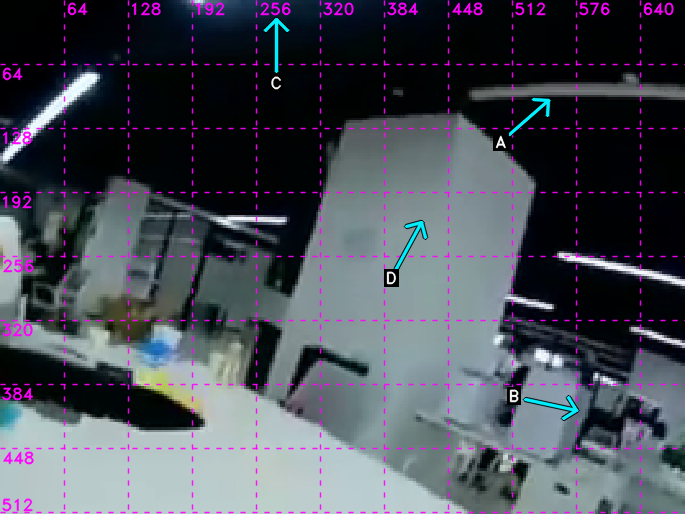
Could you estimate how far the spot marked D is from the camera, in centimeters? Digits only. 333
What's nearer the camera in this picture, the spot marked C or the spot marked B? spot marked B
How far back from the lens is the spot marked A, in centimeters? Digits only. 310
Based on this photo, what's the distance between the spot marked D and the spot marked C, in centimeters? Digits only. 155
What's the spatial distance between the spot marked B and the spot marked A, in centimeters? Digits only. 183
